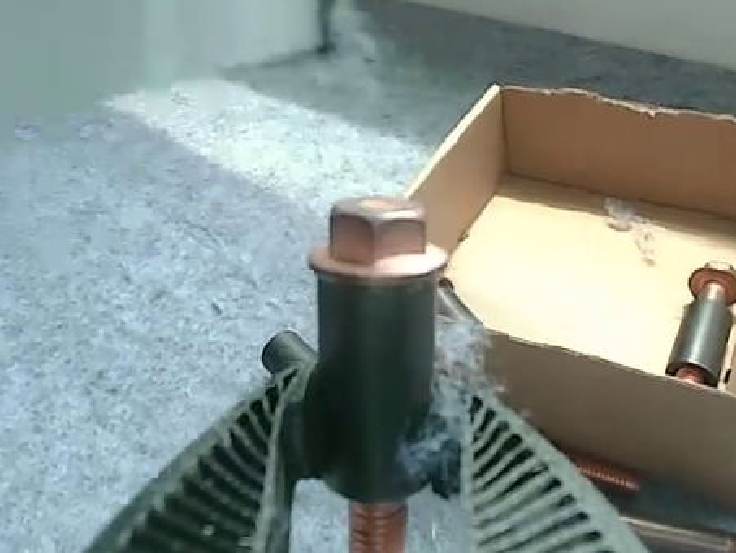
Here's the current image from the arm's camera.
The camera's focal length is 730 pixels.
<question>Quick check: how far is the point at (423, 461) from the point at (216, 337) in centimetres?</question>
<answer>About 21.9 cm.</answer>
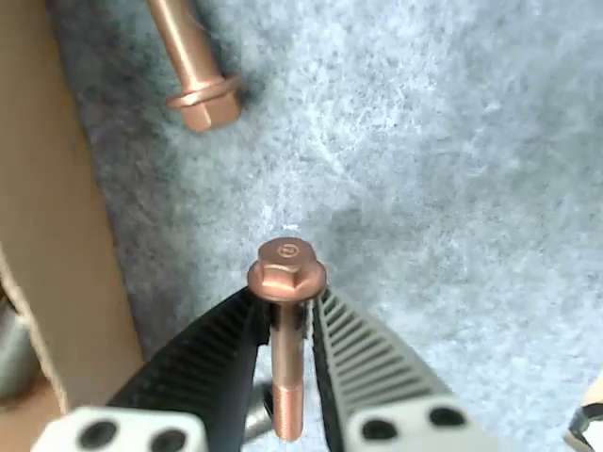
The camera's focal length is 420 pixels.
<question>Quick check: how far is the point at (539, 367) from the point at (136, 436) in centimetres?</question>
<answer>About 17.5 cm.</answer>
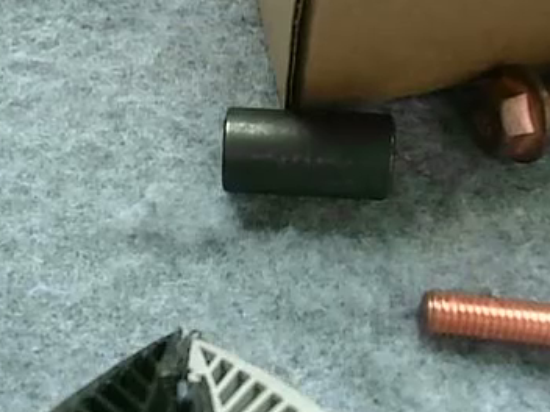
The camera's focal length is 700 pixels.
<question>Quick check: how far is the point at (353, 390) from the point at (167, 253) in centimetres?</question>
<answer>About 4.8 cm.</answer>
